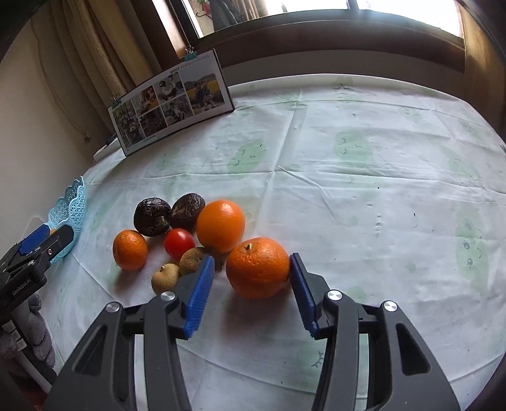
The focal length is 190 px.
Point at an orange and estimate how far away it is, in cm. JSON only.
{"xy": [259, 263], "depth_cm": 10.3}
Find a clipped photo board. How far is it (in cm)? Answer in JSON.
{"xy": [190, 93], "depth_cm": 32.8}
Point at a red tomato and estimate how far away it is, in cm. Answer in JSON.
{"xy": [178, 242], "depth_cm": 14.4}
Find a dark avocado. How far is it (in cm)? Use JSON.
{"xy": [151, 216], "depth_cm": 16.3}
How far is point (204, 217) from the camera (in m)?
0.14
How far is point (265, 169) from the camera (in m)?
0.20
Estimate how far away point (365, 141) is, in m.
0.18
